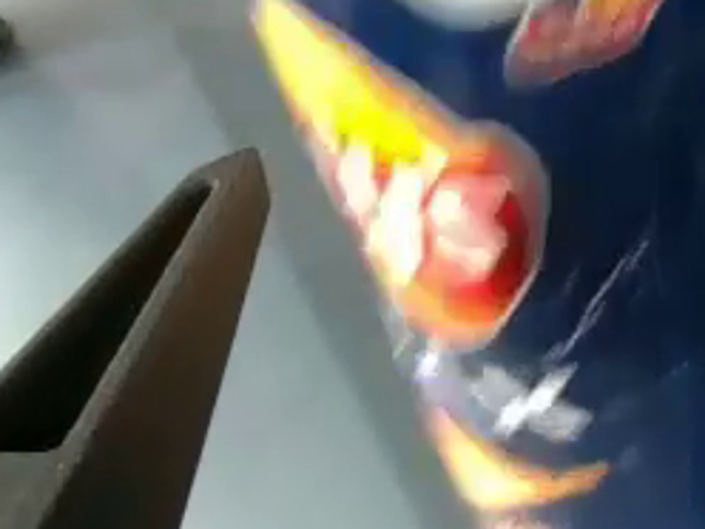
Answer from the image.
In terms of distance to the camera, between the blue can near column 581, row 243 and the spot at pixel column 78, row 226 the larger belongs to the spot at pixel column 78, row 226.
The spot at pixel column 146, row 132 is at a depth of 38.1 cm.
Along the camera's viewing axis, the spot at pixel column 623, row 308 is 11.6 cm out.
